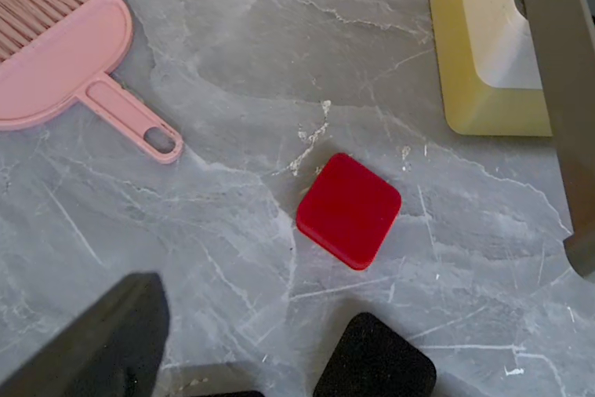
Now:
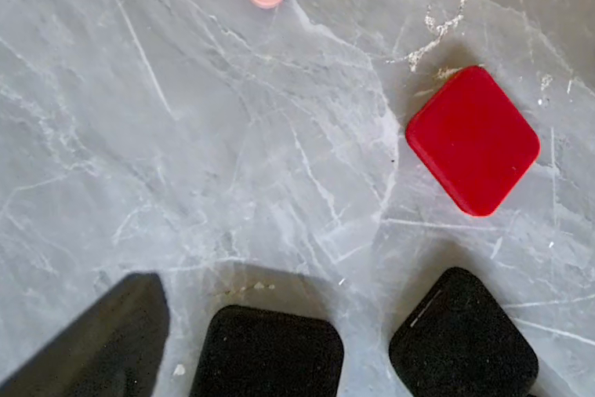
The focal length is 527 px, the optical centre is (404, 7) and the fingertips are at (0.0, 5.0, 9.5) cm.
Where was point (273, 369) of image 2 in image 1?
out of view
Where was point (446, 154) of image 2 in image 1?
[328, 228]
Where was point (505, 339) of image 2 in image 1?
[402, 355]
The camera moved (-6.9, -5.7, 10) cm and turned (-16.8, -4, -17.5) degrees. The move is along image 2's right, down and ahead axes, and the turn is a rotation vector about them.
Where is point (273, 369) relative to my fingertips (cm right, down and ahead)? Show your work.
In image 1: out of view, so can't triangulate
Depth by eye ≈ 21.7 cm
Right of the camera ≈ -5.4 cm
Down from the camera ≈ 14.0 cm
From the fingertips = (right, down, depth) − fingertips = (-5.4, 14.0, 21.7) − (0.0, 5.0, 9.5) = (-5.4, 9.0, 12.2) cm
Would the fingertips close on that exact spot? no
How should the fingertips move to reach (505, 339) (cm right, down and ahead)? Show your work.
In image 1: (402, 355)
Lens distortion: small
Corrected for the turn = (402, 355) rotated by (16.8, 4, 17.5) degrees = (367, 157)
Parallax in y = 157 − 339 = -182 px
Pixels from centre = 157 − 7 = 150 px
Depth = (focal length × move down − pixels from centre × move ahead) ÷ parallax = (527 × (-5.7) − 150 × 10) ÷ (-182) = (-3003.9 − 1500) ÷ (-182) = -4503.9 ÷ (-182) = 24.7 cm
Right of the camera ≈ 4.7 cm
Down from the camera ≈ 14.6 cm
From the fingertips = (right, down, depth) − fingertips = (4.7, 14.6, 24.7) − (0.0, 5.0, 9.5) = (4.7, 9.6, 15.2) cm
Would the fingertips close on that exact spot? no
